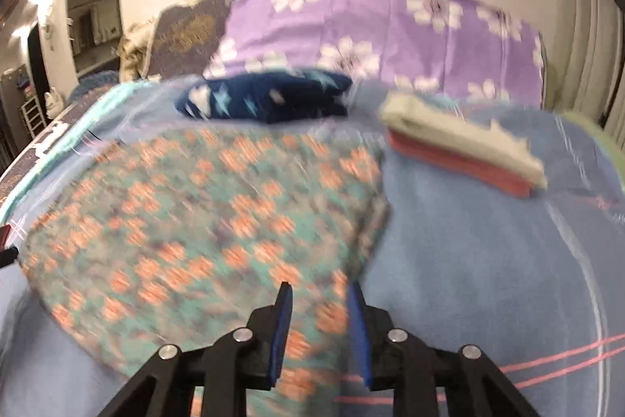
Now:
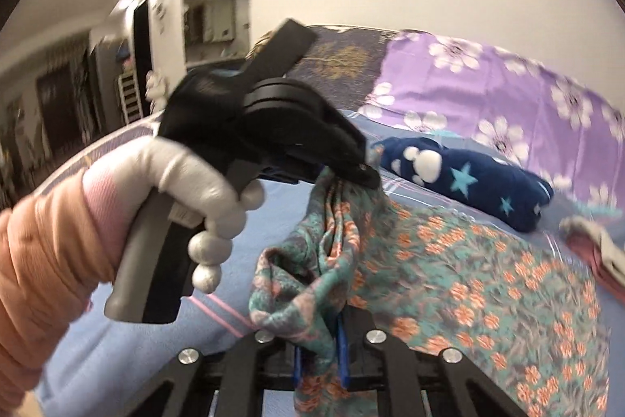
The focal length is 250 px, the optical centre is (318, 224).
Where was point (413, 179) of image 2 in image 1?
[200, 115]
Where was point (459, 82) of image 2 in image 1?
[299, 18]
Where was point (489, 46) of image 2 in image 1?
out of view
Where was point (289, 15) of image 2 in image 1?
[155, 1]
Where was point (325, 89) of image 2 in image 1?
[178, 62]
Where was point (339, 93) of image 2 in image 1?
[190, 61]
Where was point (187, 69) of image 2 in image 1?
[78, 79]
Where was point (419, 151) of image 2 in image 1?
[197, 89]
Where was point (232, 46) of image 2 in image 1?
[121, 41]
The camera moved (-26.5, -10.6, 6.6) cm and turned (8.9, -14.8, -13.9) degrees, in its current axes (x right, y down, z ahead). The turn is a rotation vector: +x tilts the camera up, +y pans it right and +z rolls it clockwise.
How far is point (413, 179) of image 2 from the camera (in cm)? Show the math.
In image 1: (200, 115)
Lens distortion: too large to triangulate
Depth by eye ~ 47.1 cm
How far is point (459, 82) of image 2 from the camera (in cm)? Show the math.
In image 1: (299, 18)
Lens distortion: too large to triangulate
Depth by eye ~ 78.3 cm
